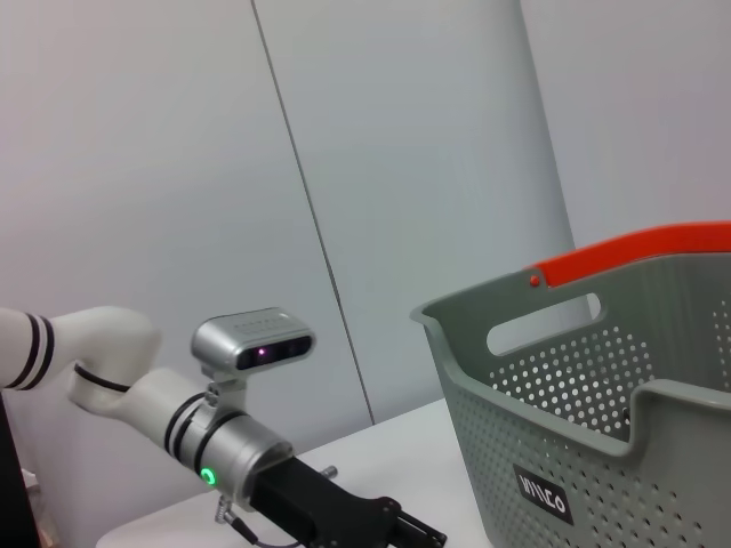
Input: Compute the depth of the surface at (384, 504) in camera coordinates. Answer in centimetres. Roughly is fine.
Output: The surface at (384, 504) sits about 49cm away.
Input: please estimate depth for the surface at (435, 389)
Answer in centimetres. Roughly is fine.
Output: Its depth is about 95cm.
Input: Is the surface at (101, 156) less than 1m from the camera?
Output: yes
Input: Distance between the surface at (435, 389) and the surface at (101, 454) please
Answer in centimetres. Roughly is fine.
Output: Roughly 43cm.
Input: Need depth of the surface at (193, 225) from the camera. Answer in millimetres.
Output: 826mm, roughly.
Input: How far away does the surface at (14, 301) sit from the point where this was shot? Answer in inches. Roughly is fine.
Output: 31in, roughly.
